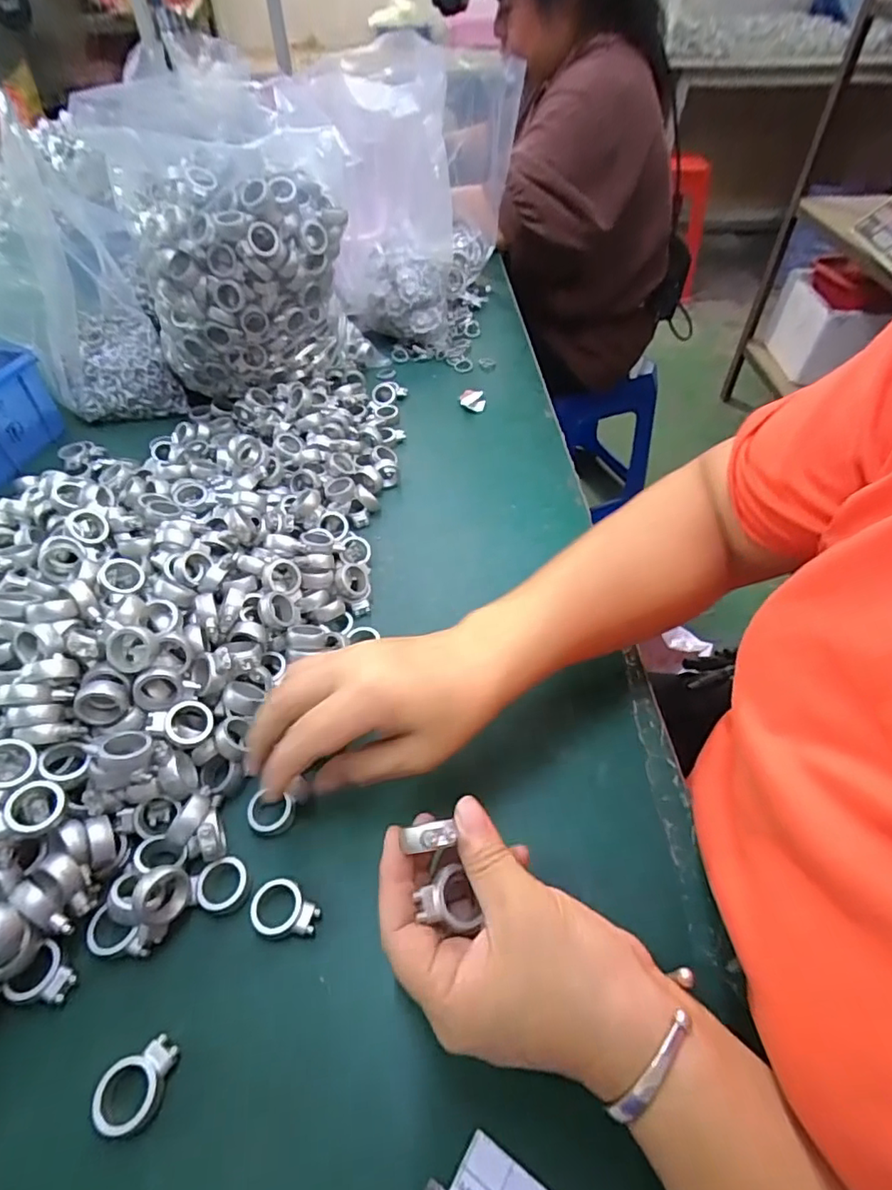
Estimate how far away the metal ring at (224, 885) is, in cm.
29.1
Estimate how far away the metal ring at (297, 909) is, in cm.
28.5
